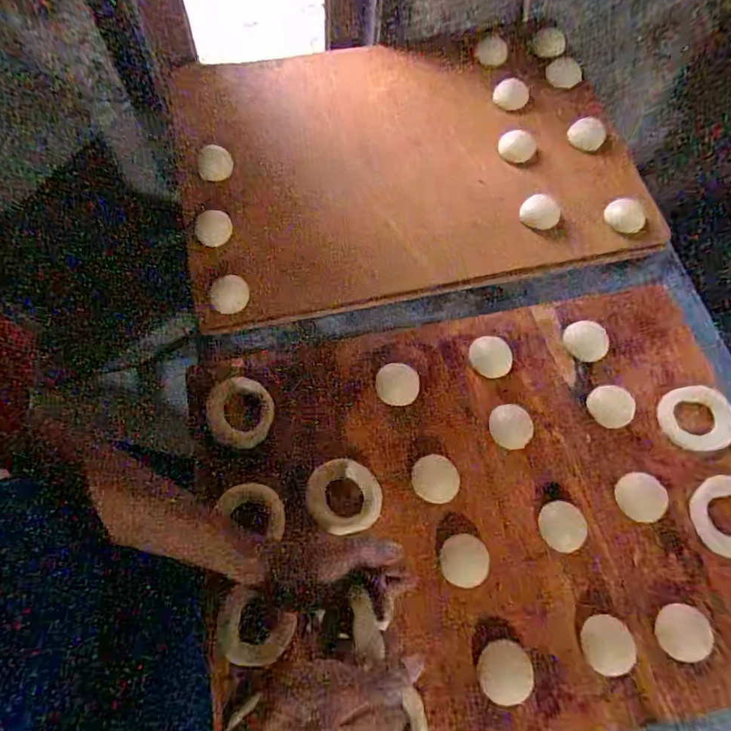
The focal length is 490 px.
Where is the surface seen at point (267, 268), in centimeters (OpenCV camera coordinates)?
(-12.3, -12.0, 59.9)

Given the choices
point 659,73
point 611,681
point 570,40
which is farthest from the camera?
point 570,40

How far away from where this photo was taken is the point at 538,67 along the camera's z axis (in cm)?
72.0

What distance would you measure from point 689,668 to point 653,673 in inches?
1.43

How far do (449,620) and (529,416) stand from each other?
227mm

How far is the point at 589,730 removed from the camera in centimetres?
45.2

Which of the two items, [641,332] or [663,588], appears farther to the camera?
[641,332]

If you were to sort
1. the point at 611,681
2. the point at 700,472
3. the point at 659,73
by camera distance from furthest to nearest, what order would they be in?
the point at 659,73 → the point at 700,472 → the point at 611,681

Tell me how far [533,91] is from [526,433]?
1.598ft

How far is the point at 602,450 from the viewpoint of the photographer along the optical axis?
0.549 metres

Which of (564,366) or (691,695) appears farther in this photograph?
(564,366)

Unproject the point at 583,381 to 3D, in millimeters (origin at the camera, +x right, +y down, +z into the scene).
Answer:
(250, 18, 585)

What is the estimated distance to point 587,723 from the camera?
0.454 meters

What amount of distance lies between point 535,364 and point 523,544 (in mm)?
199

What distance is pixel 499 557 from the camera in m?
0.509

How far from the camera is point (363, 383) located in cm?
56.9

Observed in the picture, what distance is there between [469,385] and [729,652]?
1.117 feet

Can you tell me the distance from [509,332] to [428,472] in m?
0.194

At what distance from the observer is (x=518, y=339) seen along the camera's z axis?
58.9cm

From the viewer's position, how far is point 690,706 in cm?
46.9

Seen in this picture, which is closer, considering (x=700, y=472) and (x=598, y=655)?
(x=598, y=655)

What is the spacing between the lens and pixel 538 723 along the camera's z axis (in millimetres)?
453

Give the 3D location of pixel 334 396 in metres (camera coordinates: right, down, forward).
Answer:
(-0.037, 0.035, 0.564)
